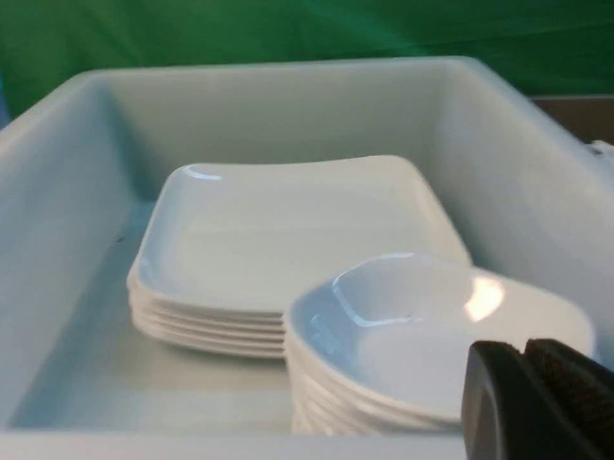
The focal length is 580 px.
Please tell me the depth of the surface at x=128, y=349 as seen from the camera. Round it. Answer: ~41 cm
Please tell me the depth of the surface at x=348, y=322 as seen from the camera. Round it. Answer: ~29 cm
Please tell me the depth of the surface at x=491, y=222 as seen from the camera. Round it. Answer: ~47 cm
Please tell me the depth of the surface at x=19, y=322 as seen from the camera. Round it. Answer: ~38 cm
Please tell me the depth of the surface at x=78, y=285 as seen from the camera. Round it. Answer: ~47 cm
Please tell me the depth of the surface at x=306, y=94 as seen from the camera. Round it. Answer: ~59 cm
